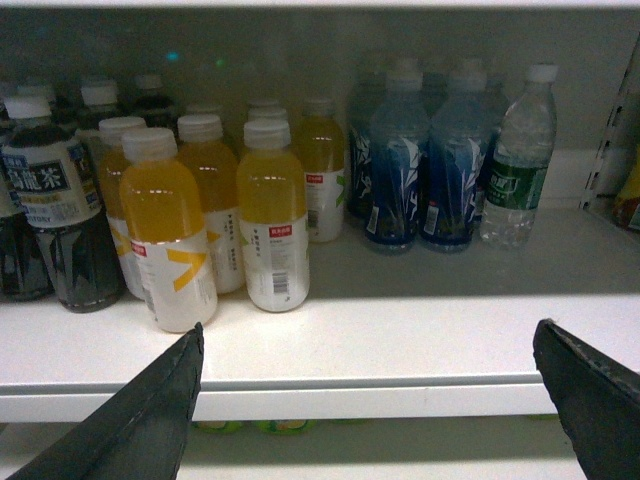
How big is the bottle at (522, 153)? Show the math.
True size ≈ 22.6 cm
Endpoints: (498, 246), (546, 64)
Size in the image = √((546 - 498)² + (246 - 64)²) = 188 px
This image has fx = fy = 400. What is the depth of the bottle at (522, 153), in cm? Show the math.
Depth = focal length · true size / size in the image = 400 · 22.6 / 188 = 48.1 cm
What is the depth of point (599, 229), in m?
0.583
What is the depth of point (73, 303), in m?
0.409
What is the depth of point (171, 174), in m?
0.328
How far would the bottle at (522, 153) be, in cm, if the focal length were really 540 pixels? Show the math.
Depth = focal length · true size / size in the image = 540 · 22.6 / 188 = 64.9 cm
